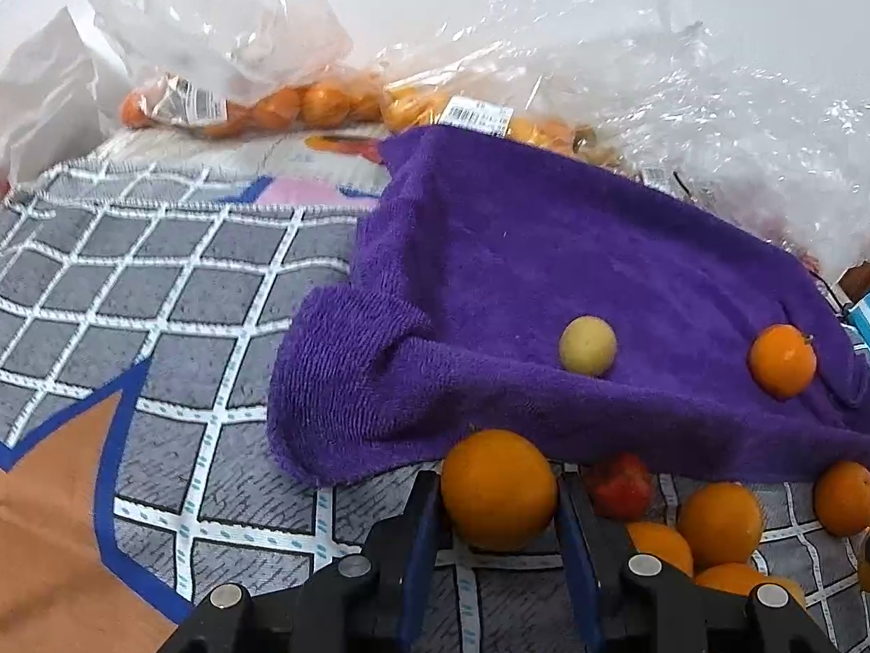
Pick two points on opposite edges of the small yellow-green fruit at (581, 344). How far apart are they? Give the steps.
True span ≈ 2.3 cm
Edge pixels: (560, 339), (616, 353)
Apparent span = √((616 - 560)² + (353 - 339)²) = 58 px
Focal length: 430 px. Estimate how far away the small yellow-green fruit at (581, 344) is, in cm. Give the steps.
Distance from the camera = focal length × true span / apparent span = 430 × 2.3 / 58 = 17.1 cm
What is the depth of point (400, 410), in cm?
11.4
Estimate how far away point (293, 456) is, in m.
0.108
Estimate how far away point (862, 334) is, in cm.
33.3
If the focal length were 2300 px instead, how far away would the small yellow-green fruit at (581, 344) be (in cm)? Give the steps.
Distance from the camera = focal length × true span / apparent span = 2300 × 2.3 / 58 = 91.2 cm
